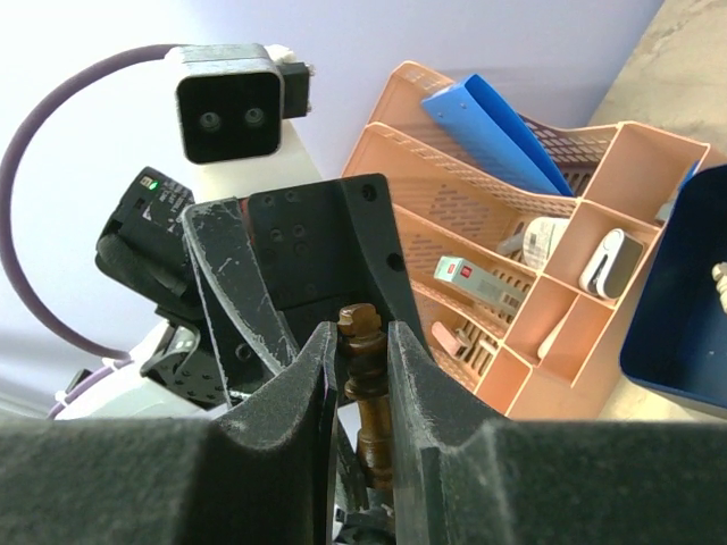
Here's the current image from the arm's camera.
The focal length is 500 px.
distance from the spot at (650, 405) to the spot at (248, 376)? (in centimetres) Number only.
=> 36.6
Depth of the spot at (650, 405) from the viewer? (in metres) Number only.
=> 0.411
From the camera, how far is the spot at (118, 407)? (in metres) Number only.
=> 0.380
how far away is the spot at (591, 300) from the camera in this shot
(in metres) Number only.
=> 0.461
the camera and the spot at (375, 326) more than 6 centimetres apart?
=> yes
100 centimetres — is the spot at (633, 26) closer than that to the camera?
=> yes
